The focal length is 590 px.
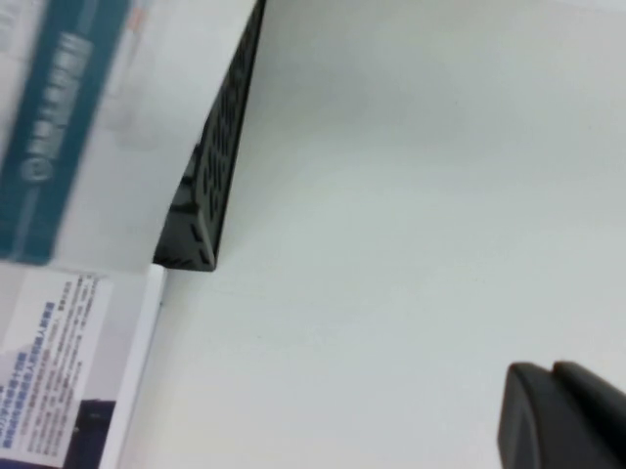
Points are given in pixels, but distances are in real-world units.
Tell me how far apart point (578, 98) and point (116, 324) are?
0.37 metres

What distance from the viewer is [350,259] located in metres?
0.39

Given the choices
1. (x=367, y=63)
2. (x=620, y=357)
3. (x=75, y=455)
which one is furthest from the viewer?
(x=367, y=63)

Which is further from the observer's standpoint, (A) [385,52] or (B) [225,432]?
(A) [385,52]

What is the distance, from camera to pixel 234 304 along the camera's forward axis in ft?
1.24

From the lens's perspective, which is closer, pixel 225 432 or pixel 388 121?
pixel 225 432

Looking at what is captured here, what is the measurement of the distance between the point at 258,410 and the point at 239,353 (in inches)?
1.44

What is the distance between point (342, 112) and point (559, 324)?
209 millimetres

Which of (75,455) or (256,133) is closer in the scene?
(75,455)

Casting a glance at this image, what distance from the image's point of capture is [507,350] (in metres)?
0.38

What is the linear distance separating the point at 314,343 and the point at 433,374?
77 millimetres

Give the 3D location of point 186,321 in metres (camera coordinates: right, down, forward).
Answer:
(-0.078, 0.047, 0.371)

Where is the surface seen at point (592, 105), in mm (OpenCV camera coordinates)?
(213, -108, 453)

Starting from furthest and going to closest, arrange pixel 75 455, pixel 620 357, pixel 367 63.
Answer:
pixel 367 63 → pixel 620 357 → pixel 75 455

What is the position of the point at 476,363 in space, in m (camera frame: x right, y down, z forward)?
(0.104, 0.074, 0.375)

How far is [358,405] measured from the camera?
360 millimetres

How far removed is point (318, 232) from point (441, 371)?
4.72 inches

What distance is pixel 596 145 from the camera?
44.1cm

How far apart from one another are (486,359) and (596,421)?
295 millimetres

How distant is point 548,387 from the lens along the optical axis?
102mm

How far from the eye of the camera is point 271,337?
37.1cm

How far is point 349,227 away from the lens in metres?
0.40

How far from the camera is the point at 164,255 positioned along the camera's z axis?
360 mm
